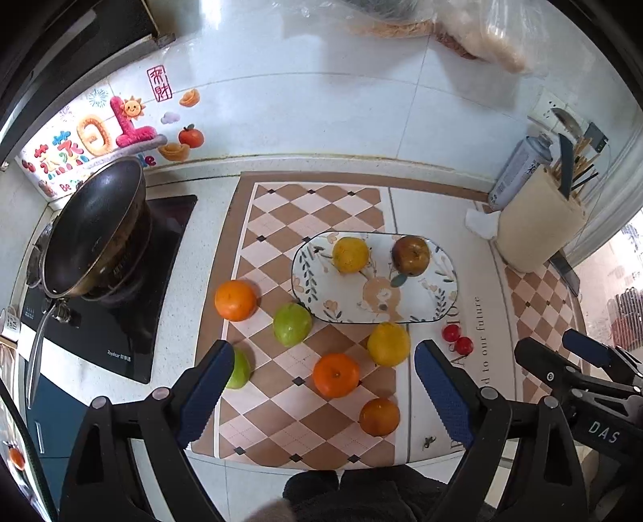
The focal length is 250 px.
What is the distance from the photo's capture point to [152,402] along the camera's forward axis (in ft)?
0.20

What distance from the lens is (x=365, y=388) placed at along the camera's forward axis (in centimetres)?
32.9

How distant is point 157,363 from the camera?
0.33 meters

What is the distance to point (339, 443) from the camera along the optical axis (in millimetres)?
291

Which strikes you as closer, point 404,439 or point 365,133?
point 404,439

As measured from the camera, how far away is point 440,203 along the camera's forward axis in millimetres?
494

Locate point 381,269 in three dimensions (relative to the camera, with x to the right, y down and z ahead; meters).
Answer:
(0.099, -0.005, 0.407)

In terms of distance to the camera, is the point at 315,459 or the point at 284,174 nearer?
the point at 315,459

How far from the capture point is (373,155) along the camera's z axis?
0.48 meters

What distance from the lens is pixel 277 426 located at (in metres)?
0.30

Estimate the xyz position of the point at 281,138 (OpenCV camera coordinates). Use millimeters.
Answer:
(-85, -275, 446)

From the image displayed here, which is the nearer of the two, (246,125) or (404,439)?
(404,439)

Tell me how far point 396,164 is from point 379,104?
0.490 ft

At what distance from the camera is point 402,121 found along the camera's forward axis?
39.4cm

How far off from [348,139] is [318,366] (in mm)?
422

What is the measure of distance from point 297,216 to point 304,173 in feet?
0.41

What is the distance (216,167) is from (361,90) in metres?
0.35
